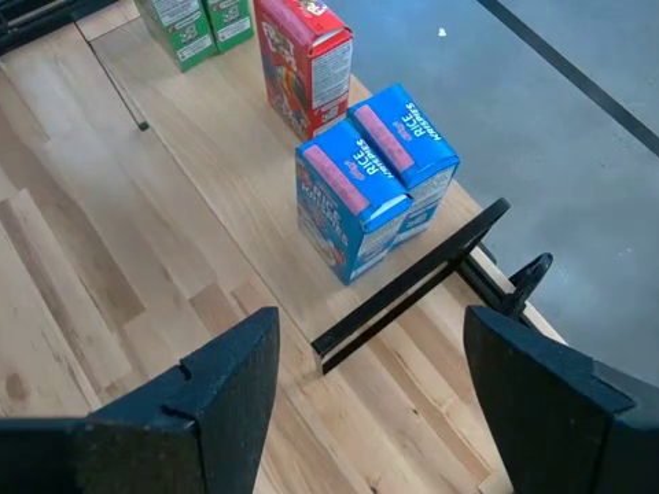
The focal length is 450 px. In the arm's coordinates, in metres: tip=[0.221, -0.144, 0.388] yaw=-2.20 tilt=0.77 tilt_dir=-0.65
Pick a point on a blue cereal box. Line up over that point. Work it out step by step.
Blue cereal box: at (352, 199)
Spot straight below the gripper: (339, 412)
Gap right in the picture ≈ 0.002 m
Gap up in the picture ≈ 0.105 m
Picture right, in the arm's axes = (cos(yaw), sin(yaw)) = (cos(-2.20), sin(-2.20)) = (-0.589, -0.808)
Picture up, in the arm's axes = (-sin(yaw), cos(yaw)) = (0.808, -0.589)
Move = gap right · picture right + gap up · picture up = 0.002 · (-0.589, -0.808) + 0.105 · (0.808, -0.589) = (0.084, -0.063) m
Goal = tip + move = (0.221, -0.144) + (0.084, -0.063) = (0.305, -0.207) m
Distance to move = √(0.084² + (-0.063)²) = 0.105 m
Lined up before moving (within 0.02 m)? 0.105 ≥ 0.02, so no
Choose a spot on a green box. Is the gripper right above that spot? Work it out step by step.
Green box: at (236, 28)
Spot straight below the gripper: (339, 412)
Gap right in the picture ≈ -0.106 m
Gap up in the picture ≈ 0.351 m
Picture right, in the arm's axes = (cos(yaw), sin(yaw)) = (cos(-2.20), sin(-2.20)) = (-0.589, -0.808)
Picture up, in the arm's axes = (-sin(yaw), cos(yaw)) = (0.808, -0.589)
Move = gap right · picture right + gap up · picture up = -0.106 · (-0.589, -0.808) + 0.351 · (0.808, -0.589) = (0.346, -0.121) m
Goal = tip + move = (0.221, -0.144) + (0.346, -0.121) = (0.567, -0.265) m
Distance to move = √(0.346² + (-0.121)²) = 0.367 m
Lined up (within 0.02 m)? 0.367 ≥ 0.02, so no
